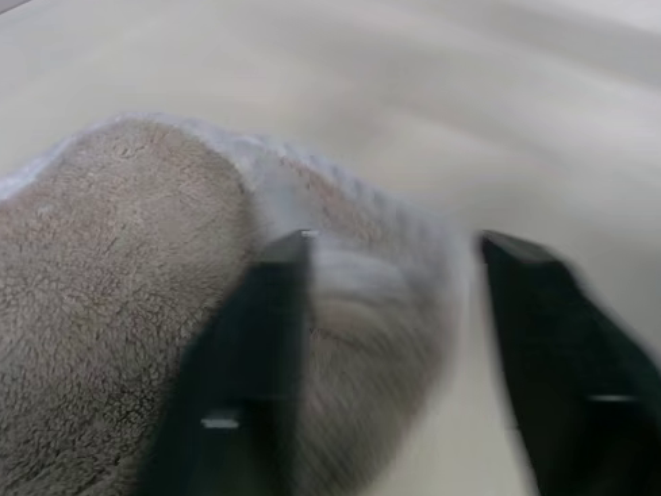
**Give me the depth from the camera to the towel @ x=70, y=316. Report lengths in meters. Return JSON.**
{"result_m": 0.099}

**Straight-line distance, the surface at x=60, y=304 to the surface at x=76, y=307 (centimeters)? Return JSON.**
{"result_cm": 0.3}

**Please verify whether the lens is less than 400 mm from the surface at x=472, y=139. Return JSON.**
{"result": true}

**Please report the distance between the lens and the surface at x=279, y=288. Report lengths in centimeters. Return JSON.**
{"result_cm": 8.0}

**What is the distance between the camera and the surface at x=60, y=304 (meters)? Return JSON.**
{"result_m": 0.100}

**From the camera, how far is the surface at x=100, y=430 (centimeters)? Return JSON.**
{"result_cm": 8.8}

